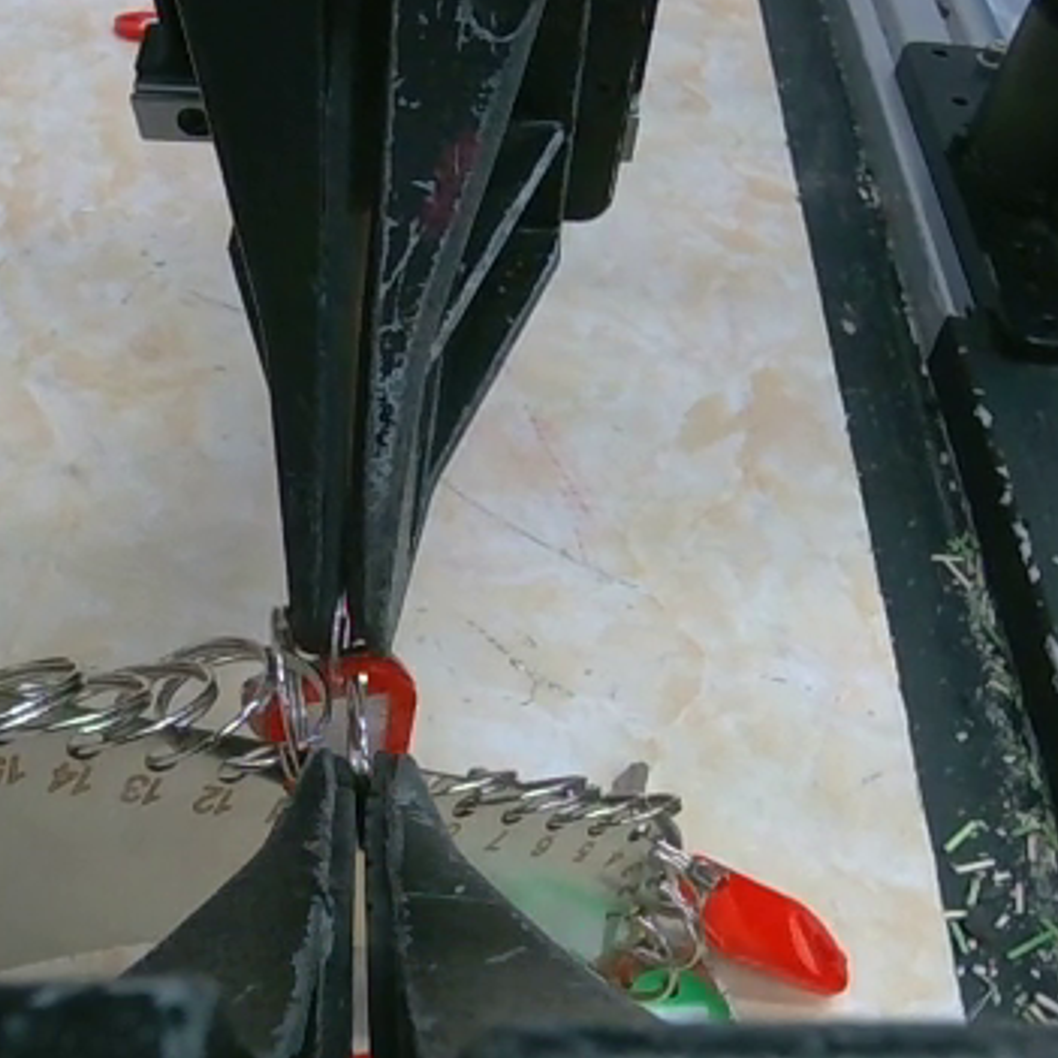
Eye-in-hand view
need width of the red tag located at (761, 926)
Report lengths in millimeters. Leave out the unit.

16

